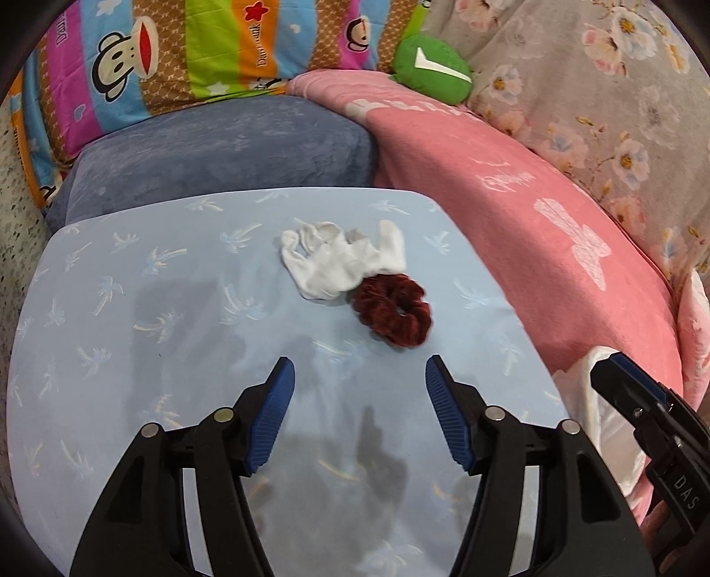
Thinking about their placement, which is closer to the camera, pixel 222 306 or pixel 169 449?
pixel 169 449

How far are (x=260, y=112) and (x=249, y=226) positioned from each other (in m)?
0.50

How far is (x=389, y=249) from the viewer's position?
0.25 meters

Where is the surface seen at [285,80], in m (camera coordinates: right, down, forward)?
(-0.248, -0.691, 0.674)

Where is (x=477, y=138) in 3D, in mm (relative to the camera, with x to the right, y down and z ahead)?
(320, -419, 619)

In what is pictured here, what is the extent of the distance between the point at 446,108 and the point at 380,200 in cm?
67.0

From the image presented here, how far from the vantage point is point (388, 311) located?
237 millimetres

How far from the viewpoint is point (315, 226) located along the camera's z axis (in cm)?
28.8

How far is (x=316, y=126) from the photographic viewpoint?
1.793 ft

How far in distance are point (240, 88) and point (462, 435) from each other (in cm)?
91.7

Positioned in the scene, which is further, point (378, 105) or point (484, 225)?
point (378, 105)

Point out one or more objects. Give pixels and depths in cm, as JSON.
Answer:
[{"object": "scrunchie", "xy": [392, 309], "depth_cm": 23.9}, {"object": "sock", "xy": [342, 261], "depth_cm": 25.2}]

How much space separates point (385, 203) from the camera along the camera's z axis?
383mm

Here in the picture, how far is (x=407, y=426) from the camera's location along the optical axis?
0.20 metres

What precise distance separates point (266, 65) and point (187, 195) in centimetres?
54.4

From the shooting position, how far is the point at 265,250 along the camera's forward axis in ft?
0.91

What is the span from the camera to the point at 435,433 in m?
0.20

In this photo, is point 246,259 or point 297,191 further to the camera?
point 297,191
